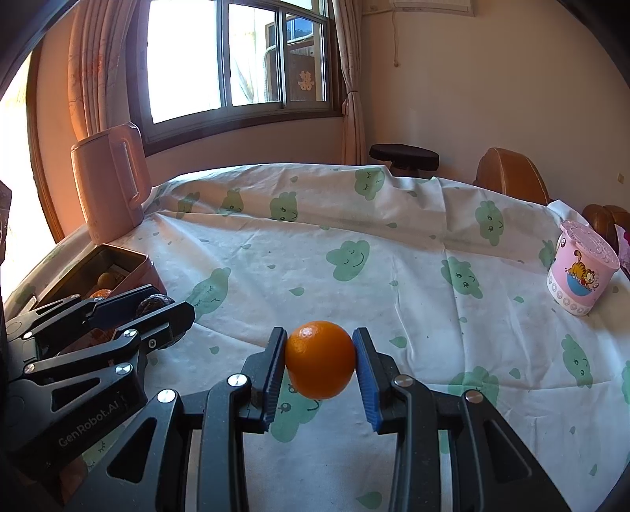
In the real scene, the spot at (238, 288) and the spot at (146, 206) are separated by 380 mm, point to point.
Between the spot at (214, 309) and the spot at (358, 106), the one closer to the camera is the spot at (214, 309).
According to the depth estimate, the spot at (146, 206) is 412 mm from the camera.
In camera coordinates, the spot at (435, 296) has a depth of 204 mm.
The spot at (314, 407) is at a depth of 135 mm.
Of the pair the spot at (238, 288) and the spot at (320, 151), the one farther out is the spot at (320, 151).
